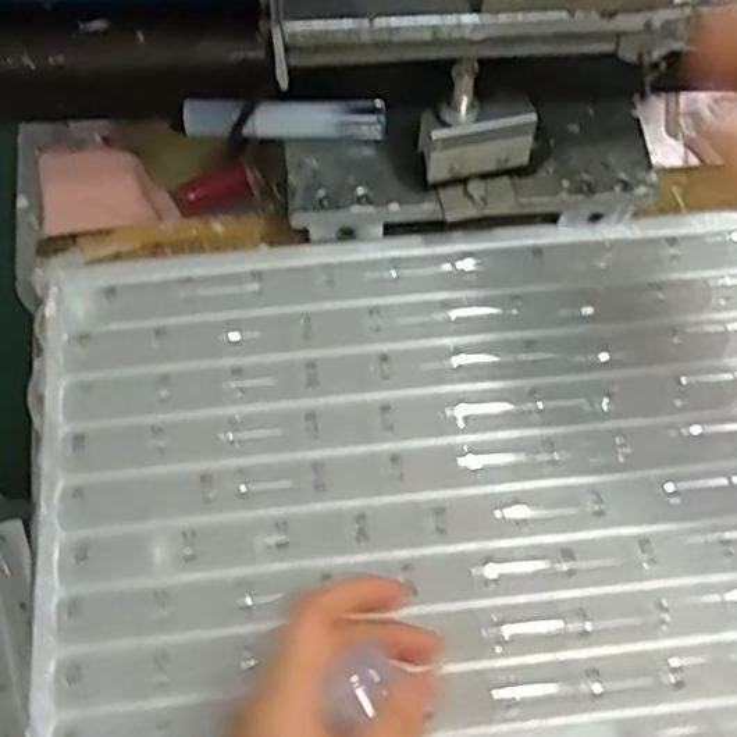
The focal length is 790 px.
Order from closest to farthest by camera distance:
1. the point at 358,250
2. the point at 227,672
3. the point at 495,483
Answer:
the point at 227,672 < the point at 495,483 < the point at 358,250

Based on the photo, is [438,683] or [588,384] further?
[588,384]

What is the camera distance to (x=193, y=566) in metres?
0.363

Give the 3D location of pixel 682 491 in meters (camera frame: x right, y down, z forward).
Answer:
(0.153, 0.060, 0.386)

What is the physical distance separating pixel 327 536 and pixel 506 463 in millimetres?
94

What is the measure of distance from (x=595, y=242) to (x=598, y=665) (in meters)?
0.221

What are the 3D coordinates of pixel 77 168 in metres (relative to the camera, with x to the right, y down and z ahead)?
(-0.190, -0.130, 0.513)

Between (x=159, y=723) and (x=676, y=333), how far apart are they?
315mm

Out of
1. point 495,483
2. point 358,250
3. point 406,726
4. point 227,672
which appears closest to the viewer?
point 406,726

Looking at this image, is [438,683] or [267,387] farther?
[267,387]

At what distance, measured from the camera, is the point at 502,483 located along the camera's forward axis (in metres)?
0.383

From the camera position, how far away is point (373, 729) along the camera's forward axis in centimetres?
25.5

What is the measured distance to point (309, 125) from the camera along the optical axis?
0.422 m

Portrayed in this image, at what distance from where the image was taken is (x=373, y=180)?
16.70 inches

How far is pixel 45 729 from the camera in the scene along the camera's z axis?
34.0 centimetres

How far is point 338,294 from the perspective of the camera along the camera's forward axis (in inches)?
16.48

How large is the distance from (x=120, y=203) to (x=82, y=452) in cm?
20.0

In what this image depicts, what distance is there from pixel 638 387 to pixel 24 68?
352 millimetres

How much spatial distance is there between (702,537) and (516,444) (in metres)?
0.097

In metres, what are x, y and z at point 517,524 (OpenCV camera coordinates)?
(0.071, 0.075, 0.375)

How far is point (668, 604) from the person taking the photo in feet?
1.185

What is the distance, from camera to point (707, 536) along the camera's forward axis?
1.231ft
